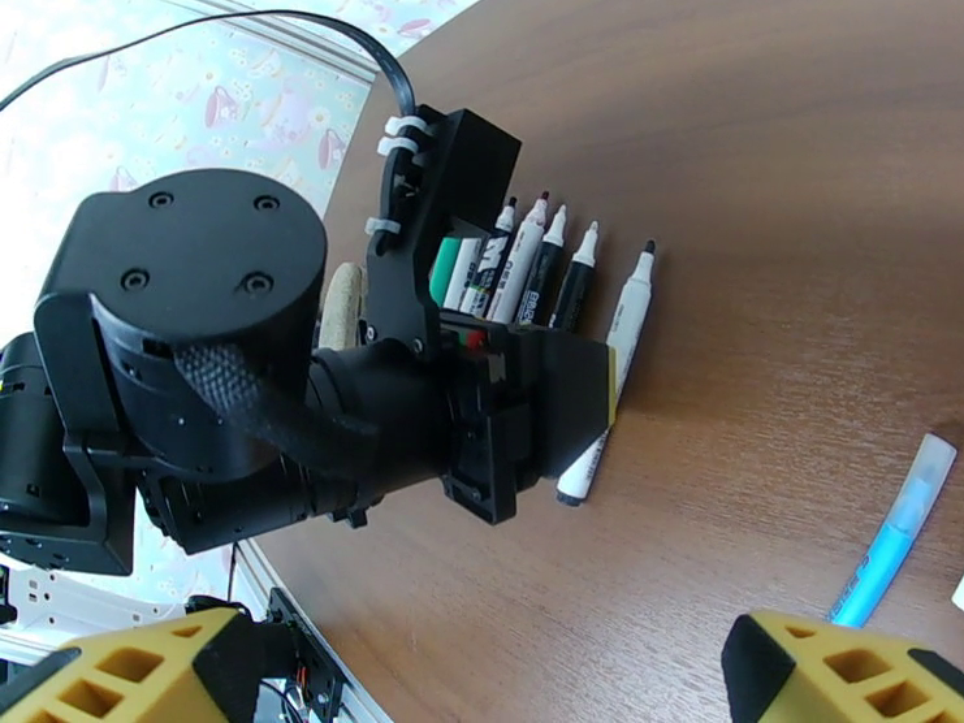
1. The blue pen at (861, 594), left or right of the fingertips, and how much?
12.5 centimetres to the right
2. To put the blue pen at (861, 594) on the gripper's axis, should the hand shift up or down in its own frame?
down
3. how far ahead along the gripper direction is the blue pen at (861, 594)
about 3.9 centimetres
